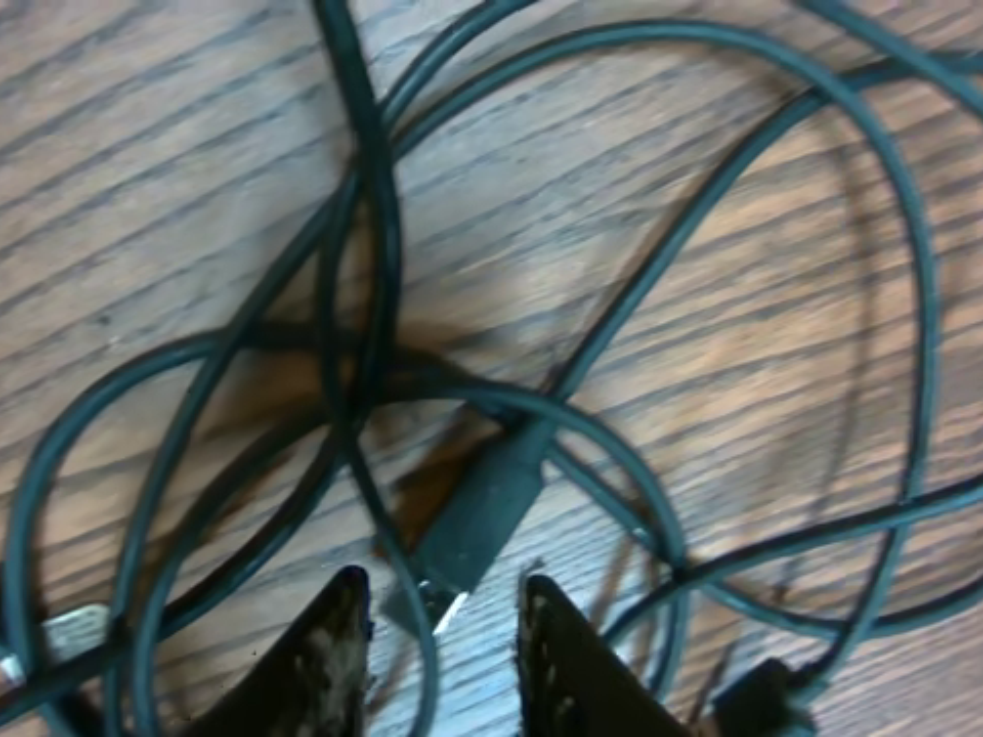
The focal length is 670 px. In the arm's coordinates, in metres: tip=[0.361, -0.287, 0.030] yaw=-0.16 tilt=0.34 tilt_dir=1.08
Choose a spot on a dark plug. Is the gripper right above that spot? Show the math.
Dark plug: at (484, 510)
Spot straight below the gripper: (432, 535)
Gap right in the picture ~ 0.010 m
Gap up in the picture ~ 0.004 m
Picture right, in the arm's axes = (cos(yaw), sin(yaw)) = (cos(-0.16), sin(-0.16)) = (0.987, -0.159)
Picture up, in the arm's axes = (-sin(yaw), cos(yaw)) = (0.159, 0.987)
Move = gap right * picture right + gap up * picture up = 0.010 * (0.987, -0.159) + 0.004 * (0.159, 0.987) = (0.011, 0.002) m
Goal = tip + move = (0.361, -0.287) + (0.011, 0.002) = (0.372, -0.285) m
Length of the move = sqrt(0.011**2 + 0.002**2) = 0.011 m
Lined up (within 0.02 m)? 0.011 < 0.02, so yes
